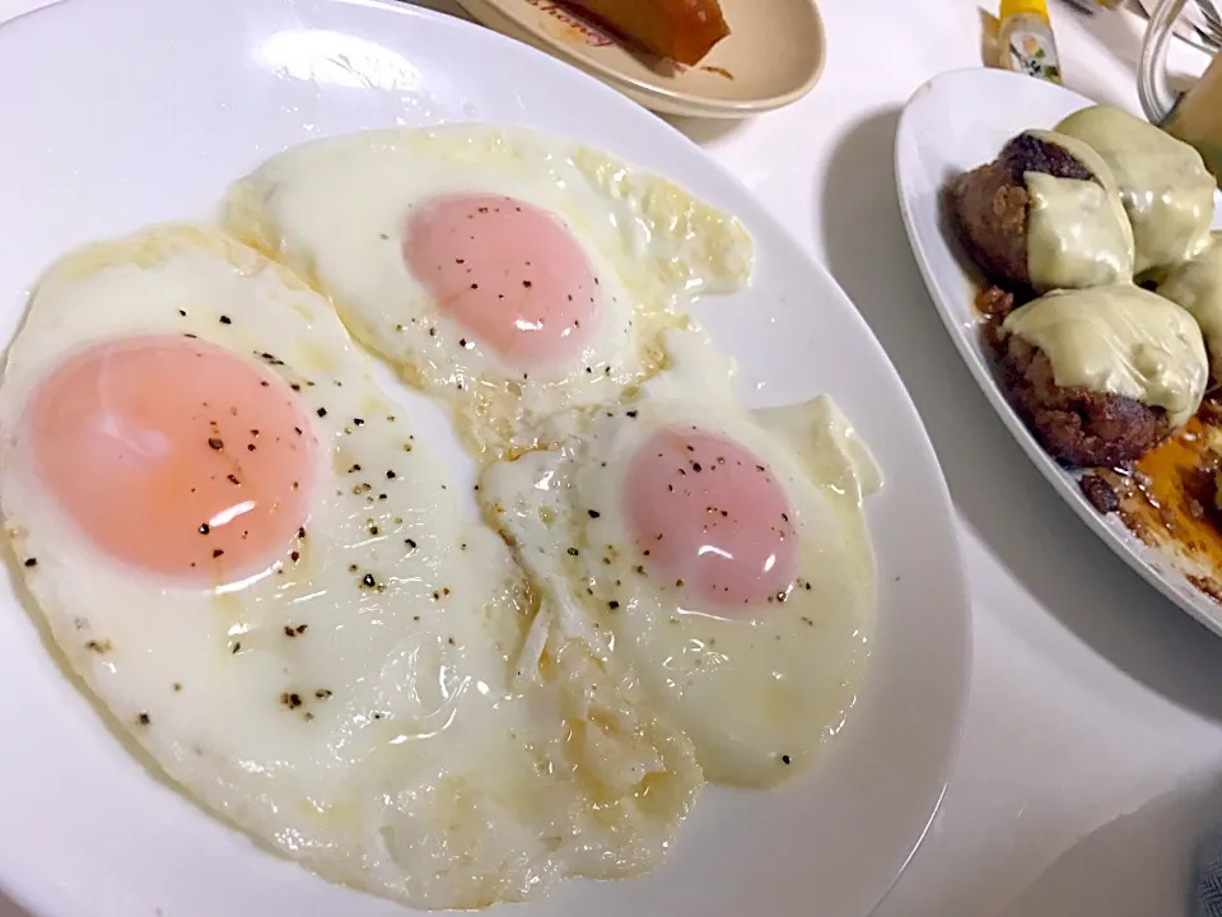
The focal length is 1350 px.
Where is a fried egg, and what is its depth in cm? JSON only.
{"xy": [493, 263], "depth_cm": 25.1}
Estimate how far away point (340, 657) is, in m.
0.209
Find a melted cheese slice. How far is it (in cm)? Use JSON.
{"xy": [1119, 345], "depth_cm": 29.8}
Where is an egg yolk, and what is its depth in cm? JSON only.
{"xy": [175, 456], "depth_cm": 20.6}
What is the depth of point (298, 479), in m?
0.218
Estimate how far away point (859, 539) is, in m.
0.260
